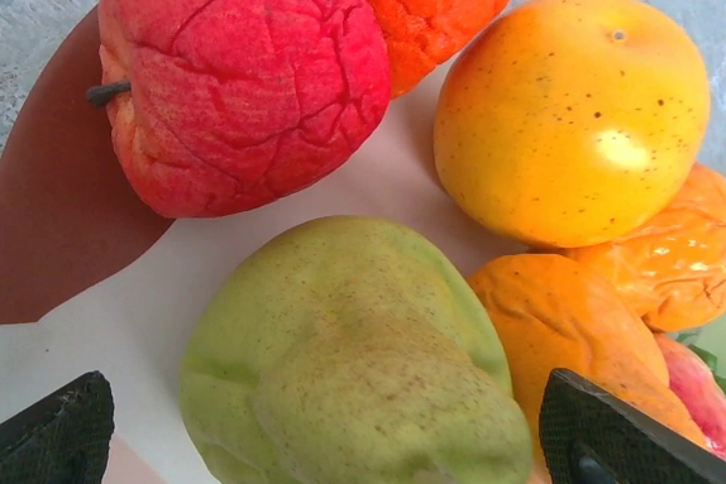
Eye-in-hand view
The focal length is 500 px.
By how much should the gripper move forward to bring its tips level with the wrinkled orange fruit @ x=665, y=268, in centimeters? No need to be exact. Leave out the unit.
8
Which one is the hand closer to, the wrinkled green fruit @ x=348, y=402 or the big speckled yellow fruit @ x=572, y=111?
wrinkled green fruit
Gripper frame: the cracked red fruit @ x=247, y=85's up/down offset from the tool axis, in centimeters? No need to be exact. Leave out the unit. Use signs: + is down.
-6
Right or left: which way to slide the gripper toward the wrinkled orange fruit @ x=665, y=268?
right
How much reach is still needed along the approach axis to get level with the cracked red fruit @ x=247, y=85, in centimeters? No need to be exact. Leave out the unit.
2
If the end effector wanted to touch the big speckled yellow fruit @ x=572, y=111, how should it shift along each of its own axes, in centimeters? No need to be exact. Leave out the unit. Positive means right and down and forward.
[6, -4, 6]
